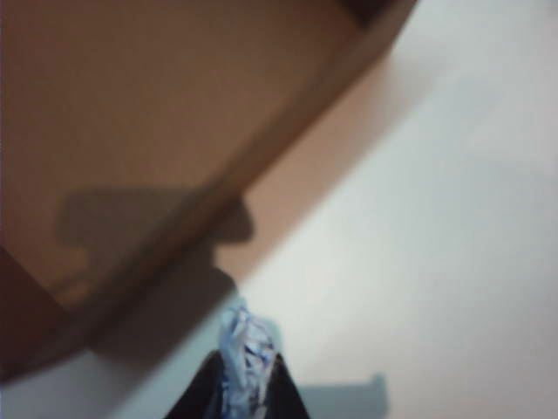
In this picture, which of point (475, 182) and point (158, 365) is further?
point (475, 182)

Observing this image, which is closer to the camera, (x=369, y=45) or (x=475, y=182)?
(x=369, y=45)

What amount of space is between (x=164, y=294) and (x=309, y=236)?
72 millimetres

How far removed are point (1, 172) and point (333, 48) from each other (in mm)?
166

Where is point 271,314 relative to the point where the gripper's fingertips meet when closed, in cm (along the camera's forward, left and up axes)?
(8.7, -0.2, -1.0)

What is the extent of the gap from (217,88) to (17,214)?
0.11 meters

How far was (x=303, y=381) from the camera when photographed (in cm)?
17.9

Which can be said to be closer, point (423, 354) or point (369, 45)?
point (369, 45)

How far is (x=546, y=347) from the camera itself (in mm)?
189

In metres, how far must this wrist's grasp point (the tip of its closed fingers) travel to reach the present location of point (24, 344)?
0.09

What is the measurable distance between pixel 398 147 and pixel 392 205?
29mm

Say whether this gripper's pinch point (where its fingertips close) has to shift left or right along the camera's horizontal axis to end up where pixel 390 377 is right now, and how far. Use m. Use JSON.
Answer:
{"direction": "right", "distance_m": 0.057}

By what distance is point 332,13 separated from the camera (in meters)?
0.20

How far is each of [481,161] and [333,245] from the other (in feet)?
0.28

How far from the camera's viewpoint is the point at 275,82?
0.19 m

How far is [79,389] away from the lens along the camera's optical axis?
172 millimetres

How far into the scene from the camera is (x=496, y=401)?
0.605 feet

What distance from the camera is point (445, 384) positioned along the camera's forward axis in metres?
0.18

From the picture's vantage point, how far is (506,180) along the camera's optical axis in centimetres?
19.8

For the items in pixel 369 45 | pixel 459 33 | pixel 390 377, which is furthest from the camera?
pixel 459 33

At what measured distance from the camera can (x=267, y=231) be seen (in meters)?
0.19

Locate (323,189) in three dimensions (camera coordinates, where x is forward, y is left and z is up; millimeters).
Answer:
(190, -18, 10)

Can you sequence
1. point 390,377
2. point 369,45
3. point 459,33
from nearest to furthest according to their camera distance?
point 369,45, point 390,377, point 459,33

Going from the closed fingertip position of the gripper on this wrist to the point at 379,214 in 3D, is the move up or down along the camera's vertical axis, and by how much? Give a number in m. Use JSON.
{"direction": "up", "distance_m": 0.036}

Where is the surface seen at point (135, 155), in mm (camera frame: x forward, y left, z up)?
(185, 70, 25)

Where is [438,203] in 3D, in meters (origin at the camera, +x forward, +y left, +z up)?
(0.194, -0.075, 0.003)

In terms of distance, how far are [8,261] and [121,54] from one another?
0.347 feet
